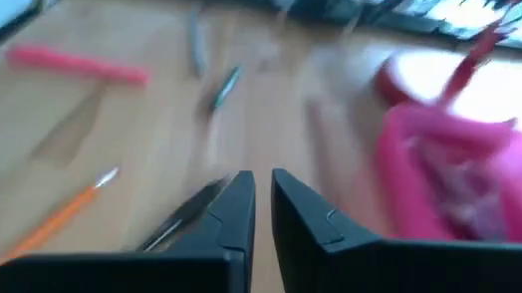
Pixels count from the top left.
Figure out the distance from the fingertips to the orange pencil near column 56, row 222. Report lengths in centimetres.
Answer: 14.1 centimetres.
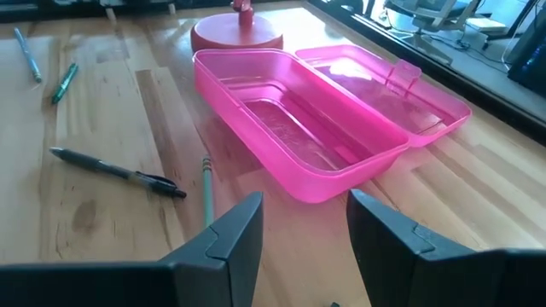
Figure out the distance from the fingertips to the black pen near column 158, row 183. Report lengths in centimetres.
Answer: 16.7 centimetres.
